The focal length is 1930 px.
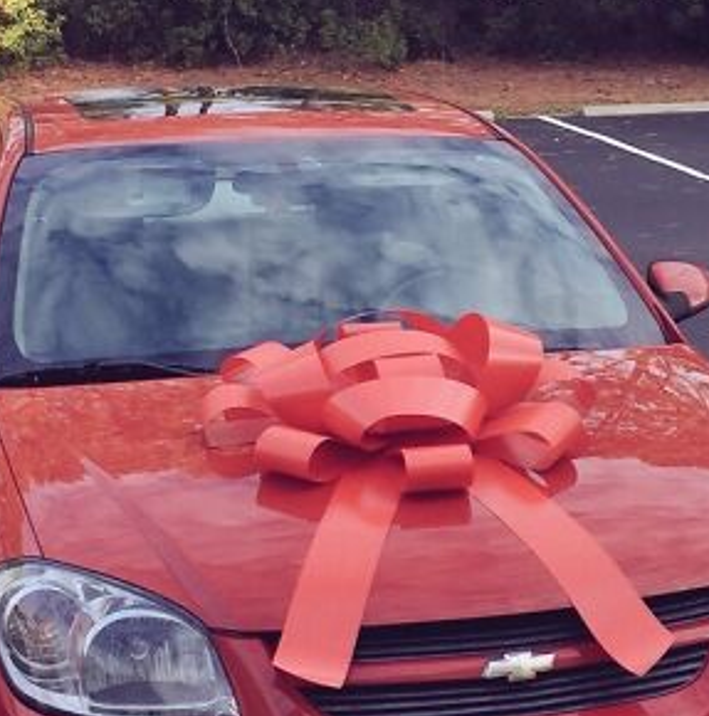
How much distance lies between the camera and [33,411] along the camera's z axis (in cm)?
387

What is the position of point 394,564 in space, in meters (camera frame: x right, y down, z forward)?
(0.07, 0.34, 3.20)

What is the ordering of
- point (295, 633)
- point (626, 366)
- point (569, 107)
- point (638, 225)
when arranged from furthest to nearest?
point (569, 107)
point (638, 225)
point (626, 366)
point (295, 633)

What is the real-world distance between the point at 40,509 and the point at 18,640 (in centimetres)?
27

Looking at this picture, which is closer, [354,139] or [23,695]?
[23,695]

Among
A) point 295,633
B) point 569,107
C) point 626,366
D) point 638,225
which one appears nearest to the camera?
point 295,633

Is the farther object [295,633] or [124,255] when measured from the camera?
[124,255]

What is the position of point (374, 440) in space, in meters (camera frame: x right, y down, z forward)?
(0.04, 0.15, 3.46)

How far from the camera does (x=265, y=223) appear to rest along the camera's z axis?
446 centimetres

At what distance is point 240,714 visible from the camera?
3.09 meters

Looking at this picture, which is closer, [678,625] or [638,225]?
[678,625]

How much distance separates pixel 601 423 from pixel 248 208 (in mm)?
1124

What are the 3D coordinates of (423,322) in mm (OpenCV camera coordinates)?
(143, -74, 3990)

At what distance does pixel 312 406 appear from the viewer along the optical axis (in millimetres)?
3531

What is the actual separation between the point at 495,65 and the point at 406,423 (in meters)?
23.1

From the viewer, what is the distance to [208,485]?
3489mm

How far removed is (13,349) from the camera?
4134 mm

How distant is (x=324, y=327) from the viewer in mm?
4162

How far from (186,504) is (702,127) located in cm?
1706

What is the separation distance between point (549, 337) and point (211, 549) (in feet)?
4.07

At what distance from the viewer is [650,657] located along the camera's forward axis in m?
3.10

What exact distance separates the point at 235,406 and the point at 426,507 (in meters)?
0.48

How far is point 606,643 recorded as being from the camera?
3.09m
